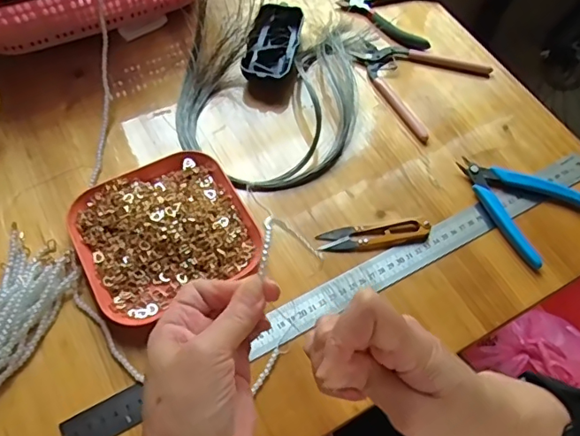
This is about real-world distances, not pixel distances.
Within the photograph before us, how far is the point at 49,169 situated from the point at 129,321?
18.8 centimetres

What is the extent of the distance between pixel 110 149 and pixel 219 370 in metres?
0.321

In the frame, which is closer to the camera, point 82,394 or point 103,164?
point 82,394

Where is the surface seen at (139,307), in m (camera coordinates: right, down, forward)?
(-0.124, 0.073, 0.435)

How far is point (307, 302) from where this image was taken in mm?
441

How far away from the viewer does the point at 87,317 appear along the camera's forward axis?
43.4 cm

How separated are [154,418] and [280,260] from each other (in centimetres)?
21.6

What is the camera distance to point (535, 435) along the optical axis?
30.1 cm

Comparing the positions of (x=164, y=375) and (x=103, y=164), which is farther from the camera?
(x=103, y=164)

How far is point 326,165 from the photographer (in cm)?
51.3

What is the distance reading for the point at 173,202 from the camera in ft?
1.540

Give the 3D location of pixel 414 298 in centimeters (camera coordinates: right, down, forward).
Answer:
(10.7, 6.9, 44.9)

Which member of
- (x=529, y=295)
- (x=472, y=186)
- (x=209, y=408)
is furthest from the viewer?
(x=472, y=186)

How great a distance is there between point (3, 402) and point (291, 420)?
21.8 centimetres

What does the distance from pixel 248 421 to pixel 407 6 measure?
524mm

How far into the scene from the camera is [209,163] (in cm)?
50.1

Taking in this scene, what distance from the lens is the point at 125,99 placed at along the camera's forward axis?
0.556 metres

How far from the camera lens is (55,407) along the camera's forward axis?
1.310ft

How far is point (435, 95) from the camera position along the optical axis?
56.2cm

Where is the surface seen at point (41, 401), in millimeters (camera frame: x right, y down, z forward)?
(-188, 139, 402)

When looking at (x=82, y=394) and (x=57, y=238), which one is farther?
(x=57, y=238)

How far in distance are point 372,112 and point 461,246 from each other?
17.1cm

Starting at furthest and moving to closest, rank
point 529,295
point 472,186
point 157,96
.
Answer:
point 157,96
point 472,186
point 529,295
